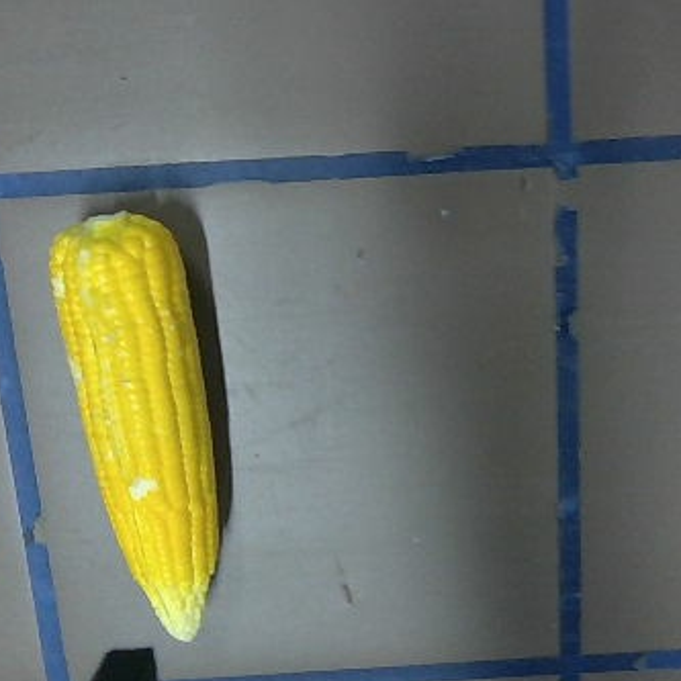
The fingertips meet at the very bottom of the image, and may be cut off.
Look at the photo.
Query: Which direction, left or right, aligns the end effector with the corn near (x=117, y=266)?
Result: left
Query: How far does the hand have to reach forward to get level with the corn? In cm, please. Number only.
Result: 17.7
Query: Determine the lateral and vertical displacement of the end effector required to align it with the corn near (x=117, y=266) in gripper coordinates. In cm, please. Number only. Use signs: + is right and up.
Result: -9.9, 6.0
